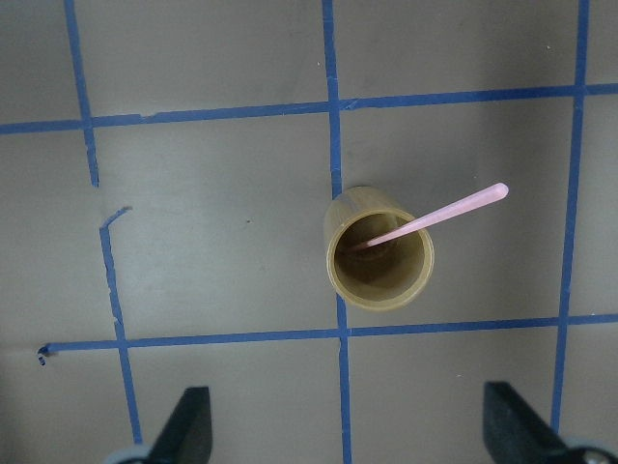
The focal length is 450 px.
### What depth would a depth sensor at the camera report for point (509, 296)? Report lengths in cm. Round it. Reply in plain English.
The distance between the lens and point (509, 296) is 48 cm.

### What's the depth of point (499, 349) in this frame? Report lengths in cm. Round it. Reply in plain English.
The estimated depth of point (499, 349) from the camera is 49 cm.

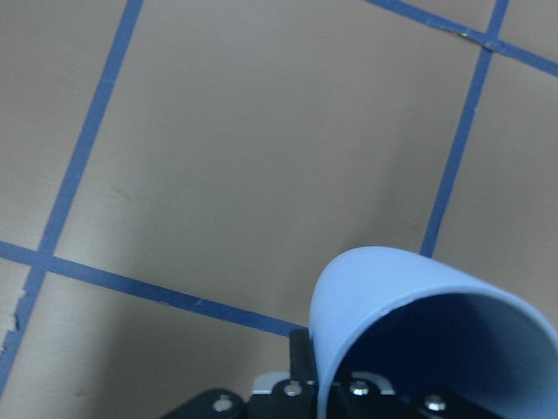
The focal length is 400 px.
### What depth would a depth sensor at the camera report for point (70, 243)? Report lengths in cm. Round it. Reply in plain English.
The distance between the lens and point (70, 243) is 25 cm.

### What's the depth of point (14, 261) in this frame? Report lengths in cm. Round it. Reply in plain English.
The estimated depth of point (14, 261) from the camera is 25 cm.

